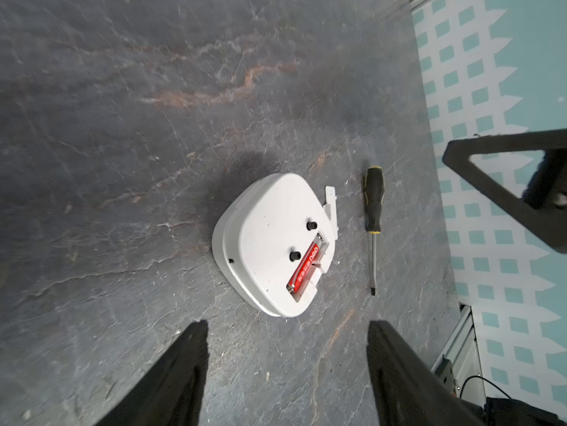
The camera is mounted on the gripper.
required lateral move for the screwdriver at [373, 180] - Right
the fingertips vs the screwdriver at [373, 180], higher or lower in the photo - Lower
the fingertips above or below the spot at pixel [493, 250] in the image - Below
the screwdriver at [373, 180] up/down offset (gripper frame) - Down: 4.7 centimetres
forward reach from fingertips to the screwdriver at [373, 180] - 24.1 centimetres
